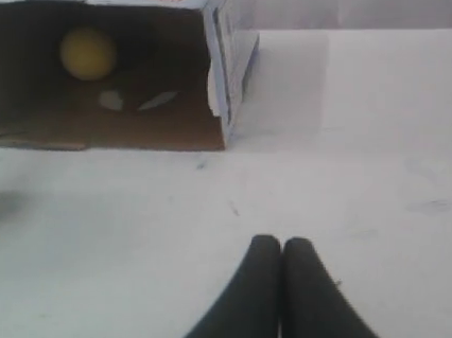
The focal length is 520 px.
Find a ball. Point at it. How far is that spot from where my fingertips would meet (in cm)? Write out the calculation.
Where the fingertips would meet: at (279, 276), depth ≈ 12.0 cm
Ball: at (86, 49), depth ≈ 56.8 cm
Ahead = object depth − fingertip depth = 56.8 − 12.0 = 44.8 cm
Right of the fingertips ≈ -21.1 cm
Down from the fingertips ≈ -12.8 cm
Straight-line distance = √(ahead² + right² + down²) = √(44.8² + (-21.1)² + (-12.8)²) = 51.1 cm
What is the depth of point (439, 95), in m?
0.529
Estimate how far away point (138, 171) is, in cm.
44.6
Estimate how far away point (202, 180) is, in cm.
43.1
